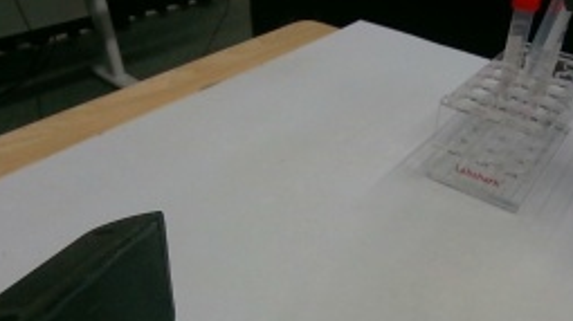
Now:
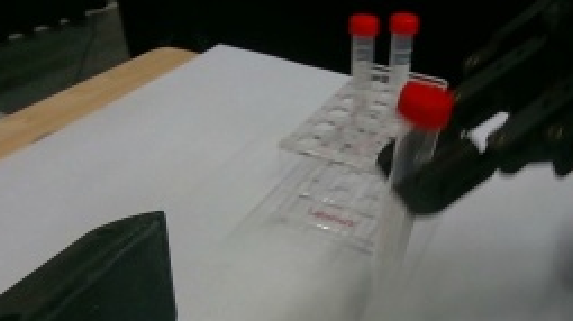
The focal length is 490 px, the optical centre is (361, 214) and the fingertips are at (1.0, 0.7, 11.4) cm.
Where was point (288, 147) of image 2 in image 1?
[447, 103]
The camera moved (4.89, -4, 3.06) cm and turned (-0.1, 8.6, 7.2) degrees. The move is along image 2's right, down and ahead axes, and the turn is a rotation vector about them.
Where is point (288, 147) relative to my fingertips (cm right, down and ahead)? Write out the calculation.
Match in image 1: (447, 103)
Lens distortion: small
With the camera's turn undone = (447, 103) rotated by (0.1, -8.6, -7.2) degrees = (358, 98)
Shift in x = 358 − 288 = 70 px
Pixels from centre = 358 − 361 = -3 px
Depth = (focal length × move right − pixels from centre × move ahead) ÷ shift = (490 × 4.89 − (-3) × 3.06) ÷ 70 = (2396.1 − (-9.18)) ÷ 70 = 2405.28 ÷ 70 = 34.4 cm
Right of the camera = (x − centre x) × depth ÷ focal length = (288 − 361) × 34.4 ÷ 490 = -5.1 cm
Down from the camera = (y − centre y) × depth ÷ focal length = (147 − 214) × 34.4 ÷ 490 = -4.7 cm
From the fingertips = (right, down, depth) − fingertips = (-5.1, -4.7, 34.4) − (1.0, 0.7, 11.4) = (-6.1, -5.4, 23.0) cm
Would closing now pinch that exact spot? no
